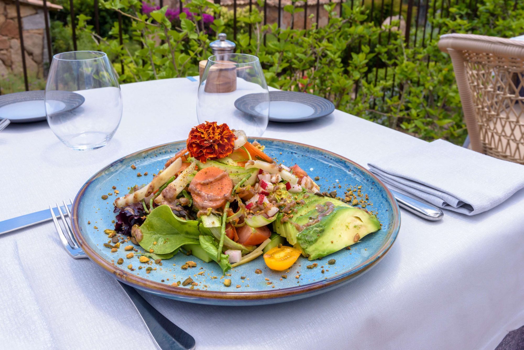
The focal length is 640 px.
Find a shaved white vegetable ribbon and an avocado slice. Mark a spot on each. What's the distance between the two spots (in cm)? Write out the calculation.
Shaved white vegetable ribbon: pixel (149, 186), depth ≈ 62.2 cm
Avocado slice: pixel (326, 227), depth ≈ 55.9 cm
Difference in the image plane ≈ 16.8 cm
Depth difference = 62.2 − 55.9 = 6.3 cm
Total distance = √(difference in the image plane² + depth difference²) = √(16.8² + 6.3²) = 17.9 cm
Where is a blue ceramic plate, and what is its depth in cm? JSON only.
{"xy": [253, 282], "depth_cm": 52.0}
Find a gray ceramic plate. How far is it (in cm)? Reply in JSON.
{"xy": [287, 106], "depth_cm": 98.1}
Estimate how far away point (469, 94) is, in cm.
119.3
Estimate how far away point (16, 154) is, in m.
0.80
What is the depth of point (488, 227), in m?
0.63
